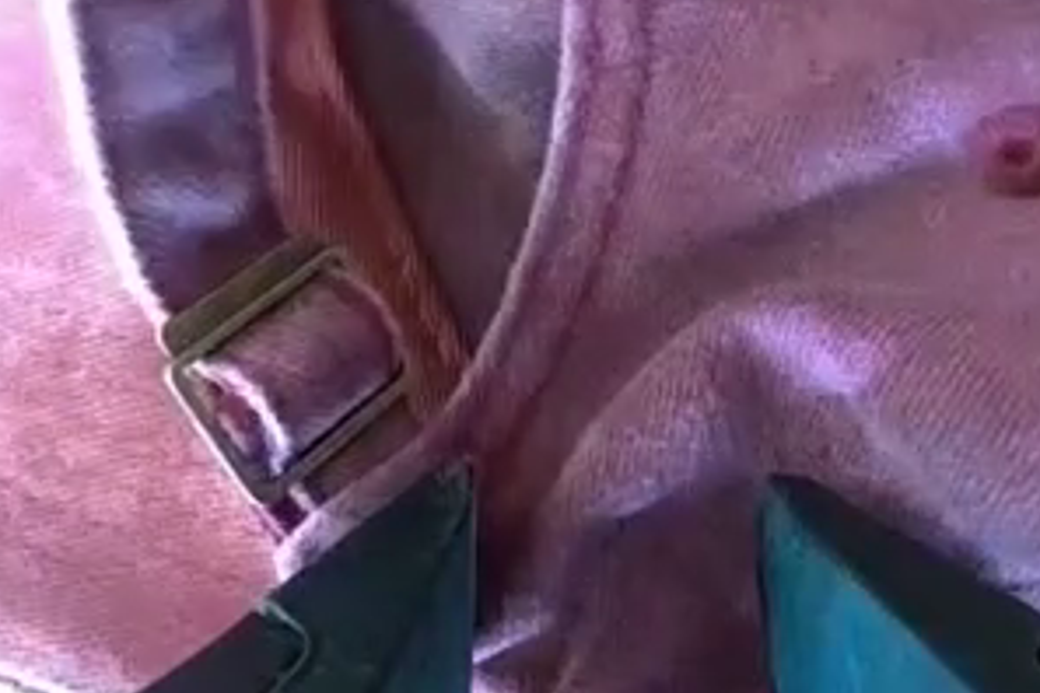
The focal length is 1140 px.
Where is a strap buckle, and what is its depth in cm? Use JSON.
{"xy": [285, 369], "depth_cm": 11.9}
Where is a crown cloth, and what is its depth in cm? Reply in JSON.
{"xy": [618, 659], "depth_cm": 11.9}
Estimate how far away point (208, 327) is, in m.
0.119
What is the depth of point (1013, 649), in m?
0.071
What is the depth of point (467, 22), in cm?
12.8
